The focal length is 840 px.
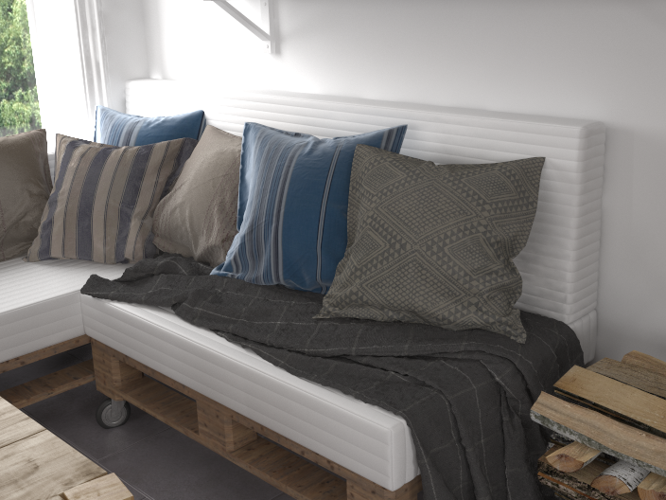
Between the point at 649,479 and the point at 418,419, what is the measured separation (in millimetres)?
438

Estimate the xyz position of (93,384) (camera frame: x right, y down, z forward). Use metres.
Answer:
(-0.79, 0.45, 2.83)

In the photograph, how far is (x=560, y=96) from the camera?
209 cm

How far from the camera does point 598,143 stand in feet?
6.51

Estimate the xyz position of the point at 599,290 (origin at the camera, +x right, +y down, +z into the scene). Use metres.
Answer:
(0.69, 0.10, 2.15)

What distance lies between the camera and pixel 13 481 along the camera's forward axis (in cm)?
141

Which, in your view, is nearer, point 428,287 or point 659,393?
point 659,393

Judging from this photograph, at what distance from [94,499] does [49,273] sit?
1373mm

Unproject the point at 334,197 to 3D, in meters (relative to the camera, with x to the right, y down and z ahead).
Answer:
(0.00, -0.14, 2.18)

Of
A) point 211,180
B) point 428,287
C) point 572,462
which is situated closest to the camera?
point 572,462

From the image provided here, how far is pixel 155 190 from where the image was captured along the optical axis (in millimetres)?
2683

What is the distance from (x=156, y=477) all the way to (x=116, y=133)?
1.27 m

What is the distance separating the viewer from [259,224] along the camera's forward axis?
2260 millimetres

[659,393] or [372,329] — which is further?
[372,329]

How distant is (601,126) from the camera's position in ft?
6.50

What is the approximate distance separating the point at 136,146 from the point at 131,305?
0.70m

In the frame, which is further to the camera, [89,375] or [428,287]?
[89,375]

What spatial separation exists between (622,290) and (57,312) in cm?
154

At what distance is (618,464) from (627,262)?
0.65 meters

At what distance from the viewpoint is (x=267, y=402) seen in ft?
6.21

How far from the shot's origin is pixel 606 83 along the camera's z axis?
6.54ft

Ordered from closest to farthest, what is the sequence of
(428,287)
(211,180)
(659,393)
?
(659,393) < (428,287) < (211,180)

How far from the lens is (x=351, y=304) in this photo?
2.01m
